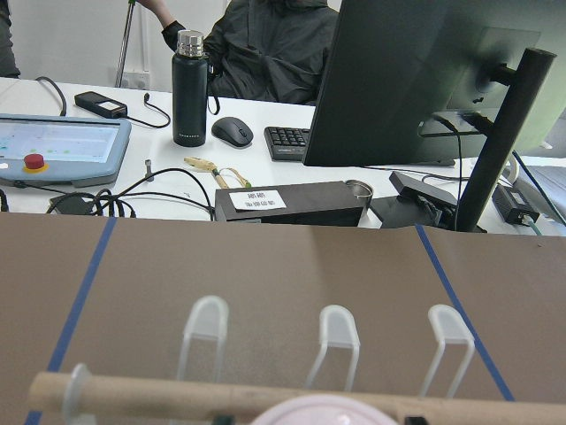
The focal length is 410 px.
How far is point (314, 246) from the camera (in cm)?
50.8
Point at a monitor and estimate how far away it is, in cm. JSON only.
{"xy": [411, 61], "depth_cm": 54.0}
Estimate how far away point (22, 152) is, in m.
0.720
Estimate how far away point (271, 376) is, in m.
0.357
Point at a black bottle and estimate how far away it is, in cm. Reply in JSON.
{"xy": [189, 59], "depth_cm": 78.0}
